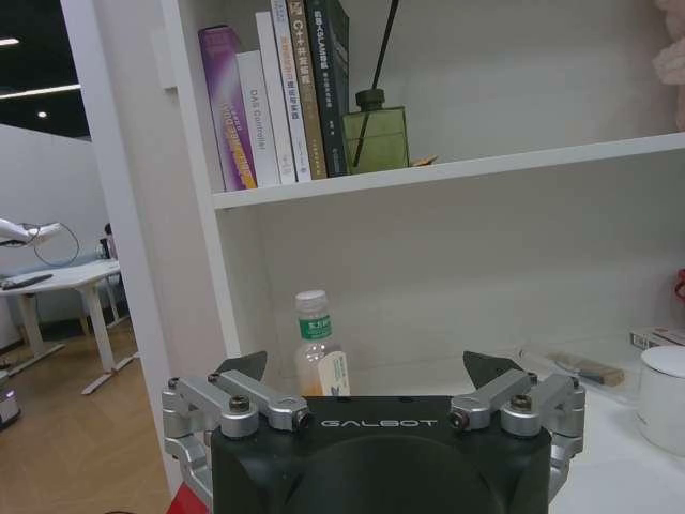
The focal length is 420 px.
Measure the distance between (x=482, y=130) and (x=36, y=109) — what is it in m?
5.750

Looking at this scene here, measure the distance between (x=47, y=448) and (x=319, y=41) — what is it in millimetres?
2469

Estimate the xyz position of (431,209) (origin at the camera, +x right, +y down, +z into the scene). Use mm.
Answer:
(155, -95, 735)

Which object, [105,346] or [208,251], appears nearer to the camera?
[208,251]

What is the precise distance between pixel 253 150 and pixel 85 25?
1.360ft

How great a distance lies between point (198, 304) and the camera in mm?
770

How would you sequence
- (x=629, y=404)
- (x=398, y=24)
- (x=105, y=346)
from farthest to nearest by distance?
(x=105, y=346) > (x=398, y=24) > (x=629, y=404)

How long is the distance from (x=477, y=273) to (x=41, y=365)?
3719 millimetres

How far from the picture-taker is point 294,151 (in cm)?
53.5

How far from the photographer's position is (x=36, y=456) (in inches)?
80.36

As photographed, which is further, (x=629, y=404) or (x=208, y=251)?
(x=629, y=404)

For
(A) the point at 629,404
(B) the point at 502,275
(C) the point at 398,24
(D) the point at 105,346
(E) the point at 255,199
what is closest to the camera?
(E) the point at 255,199

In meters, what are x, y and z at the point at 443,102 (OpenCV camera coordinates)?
(0.169, -0.271, 0.703)

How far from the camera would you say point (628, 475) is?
42.7 centimetres

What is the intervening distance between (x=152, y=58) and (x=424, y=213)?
20.73 inches

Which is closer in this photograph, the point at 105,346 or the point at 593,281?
the point at 593,281

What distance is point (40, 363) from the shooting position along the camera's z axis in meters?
3.317

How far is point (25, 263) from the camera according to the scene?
333.7 cm

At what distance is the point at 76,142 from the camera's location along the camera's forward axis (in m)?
4.457

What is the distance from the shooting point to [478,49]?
688 mm

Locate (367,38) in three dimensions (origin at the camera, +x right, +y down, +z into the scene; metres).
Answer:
(0.040, -0.370, 0.686)

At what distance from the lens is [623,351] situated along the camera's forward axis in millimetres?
713

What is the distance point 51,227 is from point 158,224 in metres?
2.294
